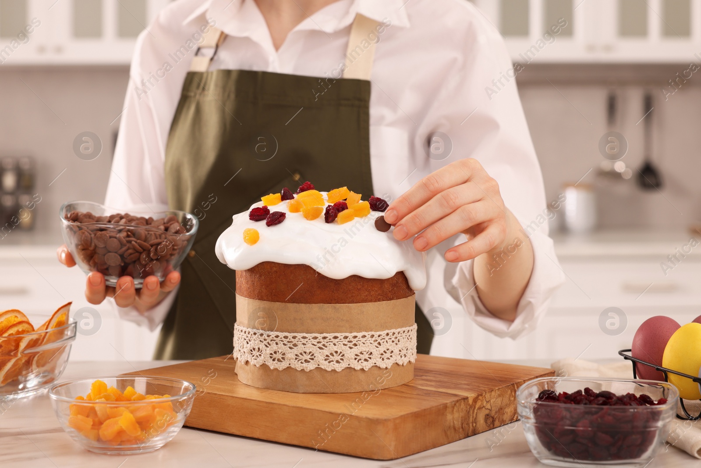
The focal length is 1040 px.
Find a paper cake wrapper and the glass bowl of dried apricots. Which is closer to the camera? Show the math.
Paper cake wrapper: at (325, 325), depth ≈ 85.3 cm
Glass bowl of dried apricots: at (122, 412), depth ≈ 76.5 cm
Depths: 76.5 < 85.3
Answer: glass bowl of dried apricots
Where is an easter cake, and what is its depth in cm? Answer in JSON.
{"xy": [321, 294], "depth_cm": 85.1}
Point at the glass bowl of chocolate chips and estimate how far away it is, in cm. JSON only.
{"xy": [127, 241], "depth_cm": 96.2}
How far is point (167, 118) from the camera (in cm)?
121.0
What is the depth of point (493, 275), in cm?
99.8
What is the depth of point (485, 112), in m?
1.090
